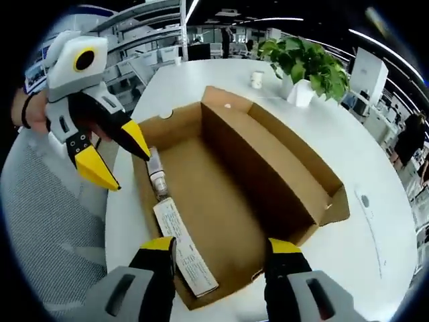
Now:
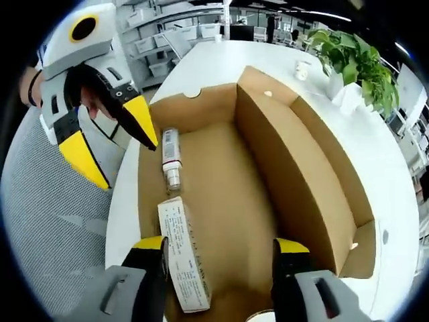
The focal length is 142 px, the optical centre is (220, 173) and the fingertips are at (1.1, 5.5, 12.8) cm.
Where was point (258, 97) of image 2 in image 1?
[220, 110]
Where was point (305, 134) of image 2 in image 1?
[265, 133]
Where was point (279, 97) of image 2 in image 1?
[237, 107]
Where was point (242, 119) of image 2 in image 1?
[209, 131]
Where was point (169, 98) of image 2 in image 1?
[148, 121]
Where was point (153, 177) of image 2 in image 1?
[146, 184]
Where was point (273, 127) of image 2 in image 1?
[237, 132]
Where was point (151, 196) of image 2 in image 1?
[148, 200]
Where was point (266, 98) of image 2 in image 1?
[226, 110]
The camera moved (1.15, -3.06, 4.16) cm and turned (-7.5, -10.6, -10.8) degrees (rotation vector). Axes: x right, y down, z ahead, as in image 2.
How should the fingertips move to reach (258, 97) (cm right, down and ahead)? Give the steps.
In image 1: (220, 110)
Lens distortion: too large to triangulate
Estimated depth ≈ 19.7 cm
Right of the camera ≈ 6.0 cm
Down from the camera ≈ -12.0 cm
From the fingertips = (right, down, depth) - fingertips = (6.0, -12.0, 19.7) - (1.1, 5.5, 12.8) = (4.9, -17.5, 6.9) cm
Between the fingers? no
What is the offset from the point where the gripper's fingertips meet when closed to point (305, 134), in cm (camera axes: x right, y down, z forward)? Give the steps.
In image 1: (265, 133)
Lens distortion: too large to triangulate
Estimated depth ≈ 21.4 cm
Right of the camera ≈ 15.1 cm
Down from the camera ≈ -6.9 cm
From the fingertips = (right, down, depth) - fingertips = (15.1, -6.9, 21.4) - (1.1, 5.5, 12.8) = (14.0, -12.4, 8.6) cm
Between the fingers? no
